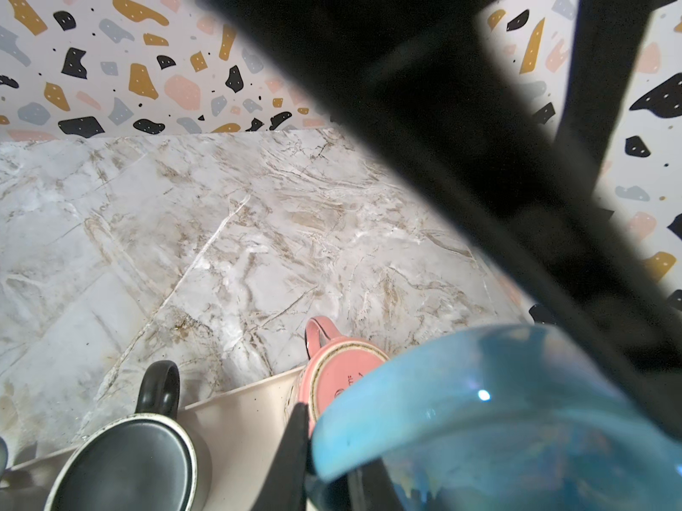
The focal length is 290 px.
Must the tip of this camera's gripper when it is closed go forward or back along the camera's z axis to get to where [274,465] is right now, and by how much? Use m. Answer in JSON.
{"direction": "back", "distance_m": 0.027}

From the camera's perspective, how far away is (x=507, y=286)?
49.2 cm

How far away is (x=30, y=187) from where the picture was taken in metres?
0.357

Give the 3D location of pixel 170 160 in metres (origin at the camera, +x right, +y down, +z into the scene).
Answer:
(-0.273, -0.142, 0.443)

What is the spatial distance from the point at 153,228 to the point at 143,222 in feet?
0.056

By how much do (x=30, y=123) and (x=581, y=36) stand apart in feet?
2.222

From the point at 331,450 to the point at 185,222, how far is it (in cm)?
40.0

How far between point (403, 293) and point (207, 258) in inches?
10.82

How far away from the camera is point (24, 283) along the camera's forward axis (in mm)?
296

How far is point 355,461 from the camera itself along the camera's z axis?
6.1cm

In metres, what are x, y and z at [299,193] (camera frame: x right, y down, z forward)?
(-0.072, -0.097, 0.479)

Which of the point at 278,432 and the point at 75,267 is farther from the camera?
the point at 75,267

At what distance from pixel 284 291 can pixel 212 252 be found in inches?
4.30

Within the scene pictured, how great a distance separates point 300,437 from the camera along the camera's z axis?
2.98 inches

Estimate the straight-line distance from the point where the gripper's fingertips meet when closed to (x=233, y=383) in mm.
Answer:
246

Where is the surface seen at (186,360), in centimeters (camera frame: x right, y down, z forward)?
(-16.5, 10.5, 30.0)

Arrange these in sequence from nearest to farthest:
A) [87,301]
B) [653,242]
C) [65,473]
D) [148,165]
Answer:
[65,473], [87,301], [653,242], [148,165]

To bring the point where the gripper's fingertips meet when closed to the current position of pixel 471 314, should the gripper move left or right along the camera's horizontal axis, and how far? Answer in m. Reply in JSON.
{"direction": "right", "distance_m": 0.198}

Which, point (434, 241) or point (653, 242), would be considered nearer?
point (653, 242)

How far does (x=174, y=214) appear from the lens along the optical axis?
393 millimetres

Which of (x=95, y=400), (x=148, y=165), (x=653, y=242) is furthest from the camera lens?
(x=148, y=165)

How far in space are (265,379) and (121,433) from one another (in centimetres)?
13.8

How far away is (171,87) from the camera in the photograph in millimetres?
484

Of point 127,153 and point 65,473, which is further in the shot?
point 127,153

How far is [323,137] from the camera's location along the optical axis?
583 mm

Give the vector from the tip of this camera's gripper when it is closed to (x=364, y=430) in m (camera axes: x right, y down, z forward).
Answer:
(0.011, -0.017, -0.036)

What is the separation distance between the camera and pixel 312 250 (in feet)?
1.385
